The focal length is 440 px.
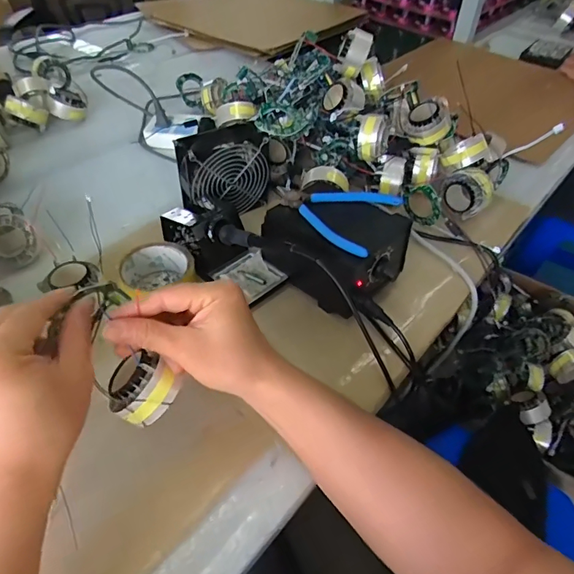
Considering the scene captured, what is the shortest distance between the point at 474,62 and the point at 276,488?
119.7cm

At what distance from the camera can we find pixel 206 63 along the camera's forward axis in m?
1.071

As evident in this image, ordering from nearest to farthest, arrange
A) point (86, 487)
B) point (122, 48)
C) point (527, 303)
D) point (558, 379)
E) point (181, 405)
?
1. point (86, 487)
2. point (181, 405)
3. point (558, 379)
4. point (527, 303)
5. point (122, 48)

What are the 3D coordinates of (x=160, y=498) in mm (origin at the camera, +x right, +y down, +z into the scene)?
(-121, 203, 424)

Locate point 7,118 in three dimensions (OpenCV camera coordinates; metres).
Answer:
(-0.499, -0.300, 0.791)

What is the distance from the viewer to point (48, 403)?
0.908 ft

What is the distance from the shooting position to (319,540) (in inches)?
20.25

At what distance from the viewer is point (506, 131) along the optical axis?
3.680ft

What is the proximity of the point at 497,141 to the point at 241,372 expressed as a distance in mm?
583

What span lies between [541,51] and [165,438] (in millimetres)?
1296

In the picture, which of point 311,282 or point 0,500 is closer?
point 0,500

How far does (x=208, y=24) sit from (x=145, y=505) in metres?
1.543

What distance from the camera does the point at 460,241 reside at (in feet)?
1.976

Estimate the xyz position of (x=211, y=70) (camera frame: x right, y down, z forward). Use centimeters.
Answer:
(-18.0, -51.6, 105.5)

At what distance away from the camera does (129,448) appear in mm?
426

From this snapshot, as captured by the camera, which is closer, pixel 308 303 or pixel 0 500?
pixel 0 500

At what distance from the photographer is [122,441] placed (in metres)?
0.424

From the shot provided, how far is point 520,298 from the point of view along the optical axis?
3.218 ft

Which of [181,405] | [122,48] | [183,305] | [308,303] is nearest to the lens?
[183,305]

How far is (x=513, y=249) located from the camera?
57.97 inches

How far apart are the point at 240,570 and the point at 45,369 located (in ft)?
0.704

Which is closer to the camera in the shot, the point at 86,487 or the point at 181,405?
the point at 86,487

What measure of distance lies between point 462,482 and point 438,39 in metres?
1.323
